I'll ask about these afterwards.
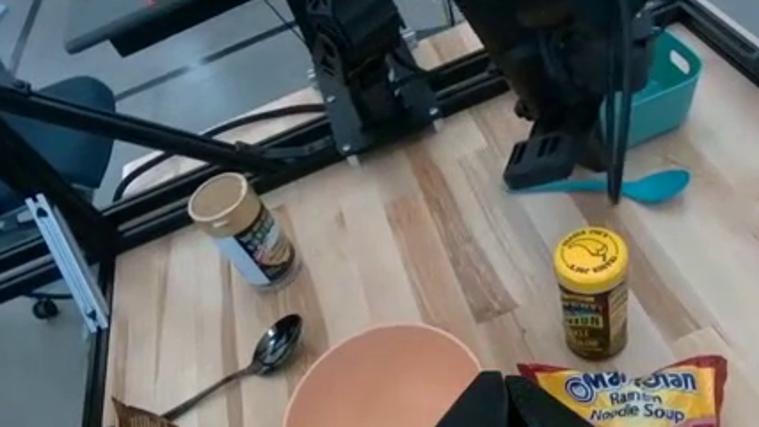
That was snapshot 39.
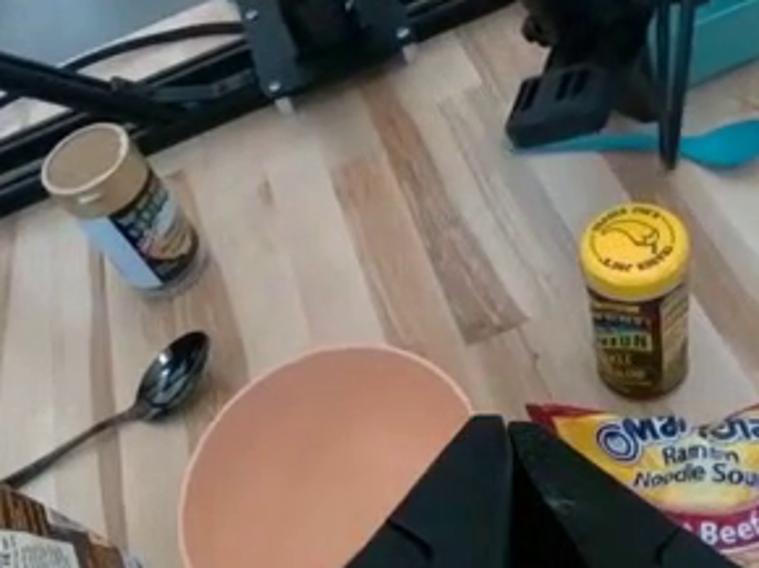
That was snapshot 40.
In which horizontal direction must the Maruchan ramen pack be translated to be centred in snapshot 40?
left

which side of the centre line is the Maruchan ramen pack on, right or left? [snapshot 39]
right

